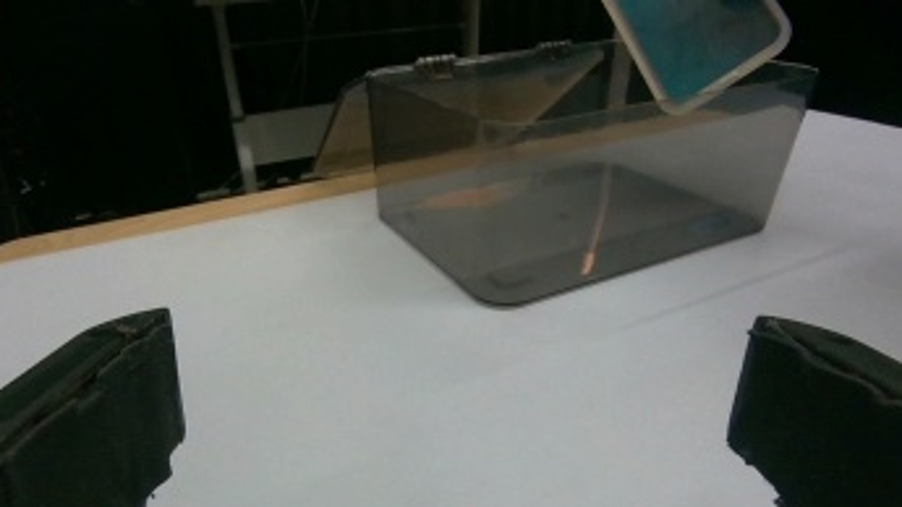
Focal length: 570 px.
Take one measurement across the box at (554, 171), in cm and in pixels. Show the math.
Real size ≈ 25.9 cm
Edge pixels: (376, 193), (794, 143)
Apparent size = √((794 - 376)² + (193 - 143)²) = 421 px
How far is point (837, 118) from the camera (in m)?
0.585
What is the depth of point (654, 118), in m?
0.281
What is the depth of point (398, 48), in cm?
179.4
